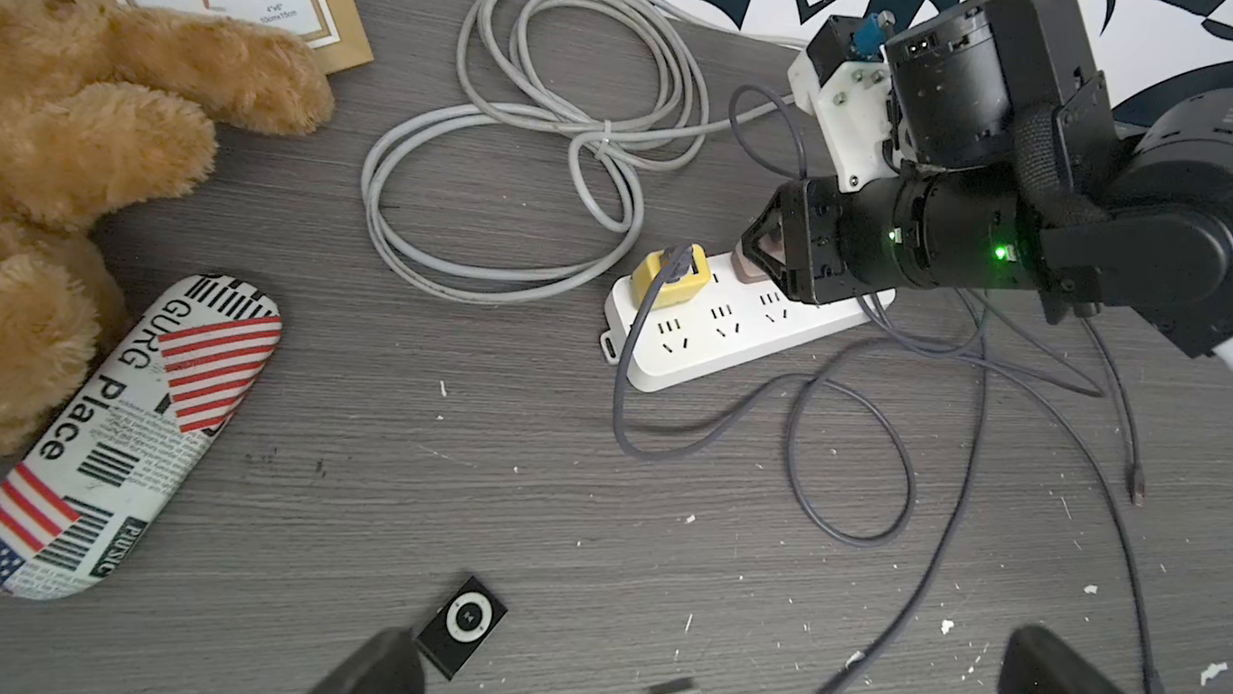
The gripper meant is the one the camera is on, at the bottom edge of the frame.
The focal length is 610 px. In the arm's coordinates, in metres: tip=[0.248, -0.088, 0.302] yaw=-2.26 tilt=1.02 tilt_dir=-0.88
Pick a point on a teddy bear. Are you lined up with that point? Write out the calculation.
Teddy bear: at (3, 129)
Going straight down, the gripper lands at: (548, 691)
Offset right in the picture ≈ -0.279 m
Offset up in the picture ≈ 0.210 m
Picture right, in the arm's axes = (cos(yaw), sin(yaw)) = (cos(-2.26), sin(-2.26)) = (-0.636, -0.772)
Picture up, in the arm's axes = (-sin(yaw), cos(yaw)) = (0.772, -0.636)
Move = offset right · picture right + offset up · picture up = -0.279 · (-0.636, -0.772) + 0.210 · (0.772, -0.636) = (0.340, 0.082) m
Goal = tip + move = (0.248, -0.088) + (0.340, 0.082) = (0.588, -0.006) m
Length of the move = √(0.340² + 0.082²) = 0.350 m
Lined up (within 0.02 m)? 0.350 ≥ 0.02, so no
